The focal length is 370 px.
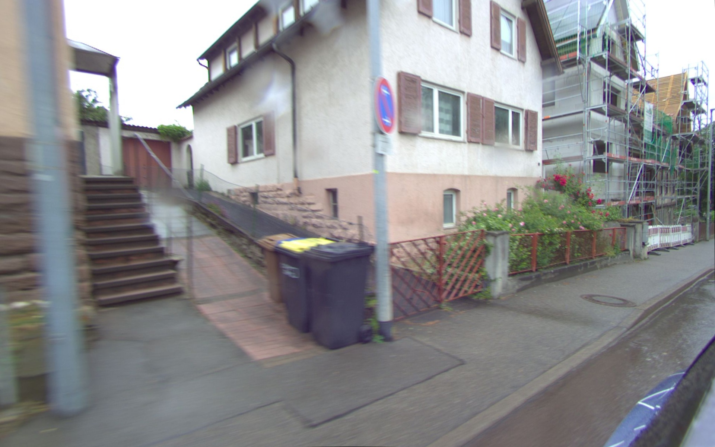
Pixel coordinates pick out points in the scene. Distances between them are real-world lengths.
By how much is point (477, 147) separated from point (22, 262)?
964 centimetres

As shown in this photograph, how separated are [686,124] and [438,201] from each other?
32261 mm

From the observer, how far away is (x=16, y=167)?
13.2ft

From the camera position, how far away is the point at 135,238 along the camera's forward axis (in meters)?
5.94

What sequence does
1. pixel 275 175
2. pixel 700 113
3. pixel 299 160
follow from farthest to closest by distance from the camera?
1. pixel 700 113
2. pixel 275 175
3. pixel 299 160

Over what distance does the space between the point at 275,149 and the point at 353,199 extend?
376 centimetres

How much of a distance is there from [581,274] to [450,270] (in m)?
4.07

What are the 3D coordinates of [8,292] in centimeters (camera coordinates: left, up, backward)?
(378, -77, -406)

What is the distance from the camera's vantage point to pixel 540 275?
7.16 metres

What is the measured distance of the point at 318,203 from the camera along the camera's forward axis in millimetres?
9498

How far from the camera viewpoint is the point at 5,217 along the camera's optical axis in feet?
13.1

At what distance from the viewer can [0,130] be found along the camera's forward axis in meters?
4.01

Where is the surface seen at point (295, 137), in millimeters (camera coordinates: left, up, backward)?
(1560, 2132, -10028)

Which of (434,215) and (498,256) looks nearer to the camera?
(498,256)

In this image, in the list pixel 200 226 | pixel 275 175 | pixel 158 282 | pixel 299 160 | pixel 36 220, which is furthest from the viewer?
pixel 275 175

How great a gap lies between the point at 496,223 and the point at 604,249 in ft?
19.9

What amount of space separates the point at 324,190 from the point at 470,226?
3.79 m

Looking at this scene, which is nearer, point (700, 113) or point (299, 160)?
point (299, 160)

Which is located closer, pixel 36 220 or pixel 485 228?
pixel 36 220

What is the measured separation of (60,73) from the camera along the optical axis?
2458 mm

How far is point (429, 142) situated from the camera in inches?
346

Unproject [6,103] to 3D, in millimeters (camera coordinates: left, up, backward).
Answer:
(3770, 1210, -4019)

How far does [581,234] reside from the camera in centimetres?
935
